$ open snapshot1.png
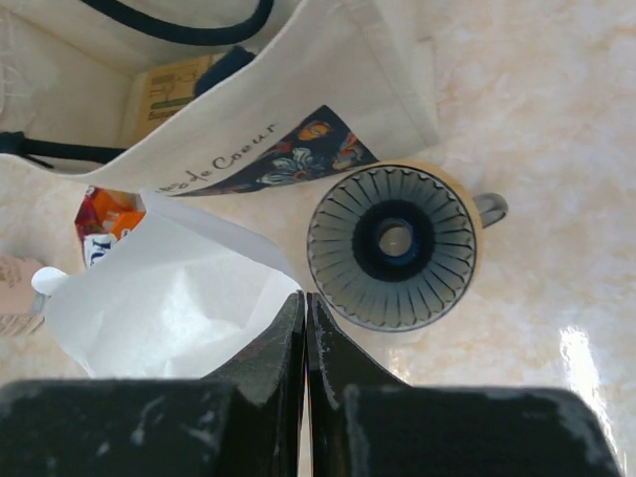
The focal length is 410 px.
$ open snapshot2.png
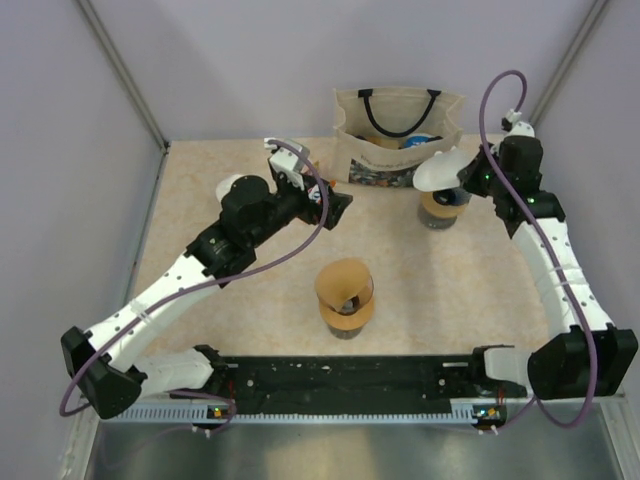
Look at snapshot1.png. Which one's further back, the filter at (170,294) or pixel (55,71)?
pixel (55,71)
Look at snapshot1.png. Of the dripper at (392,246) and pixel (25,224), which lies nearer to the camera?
the dripper at (392,246)
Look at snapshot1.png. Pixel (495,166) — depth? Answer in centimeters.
38 centimeters
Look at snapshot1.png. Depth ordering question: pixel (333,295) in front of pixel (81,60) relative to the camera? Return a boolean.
true
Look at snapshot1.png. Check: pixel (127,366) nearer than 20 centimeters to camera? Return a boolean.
true
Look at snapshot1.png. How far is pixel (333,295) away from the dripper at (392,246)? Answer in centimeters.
6 centimeters
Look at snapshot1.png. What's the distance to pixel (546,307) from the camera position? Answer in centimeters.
34 centimeters
